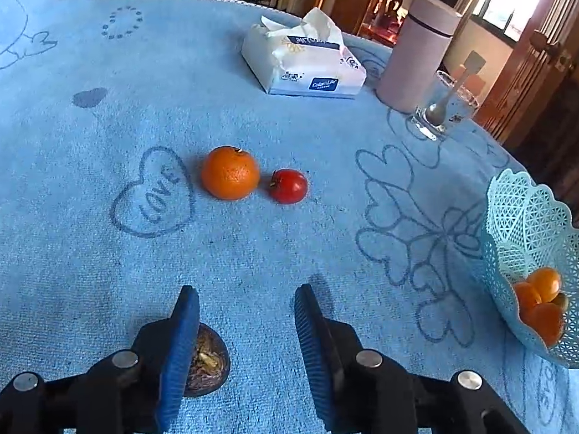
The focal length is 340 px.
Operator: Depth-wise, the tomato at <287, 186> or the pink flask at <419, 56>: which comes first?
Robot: tomato
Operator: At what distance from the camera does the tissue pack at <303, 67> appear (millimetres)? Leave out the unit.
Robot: 330
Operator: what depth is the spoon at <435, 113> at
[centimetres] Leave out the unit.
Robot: 37
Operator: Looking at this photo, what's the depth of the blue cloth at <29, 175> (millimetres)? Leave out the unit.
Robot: 206
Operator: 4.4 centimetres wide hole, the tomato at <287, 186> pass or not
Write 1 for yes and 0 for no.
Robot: 1
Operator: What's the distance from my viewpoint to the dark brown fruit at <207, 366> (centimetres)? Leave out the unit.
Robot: 12
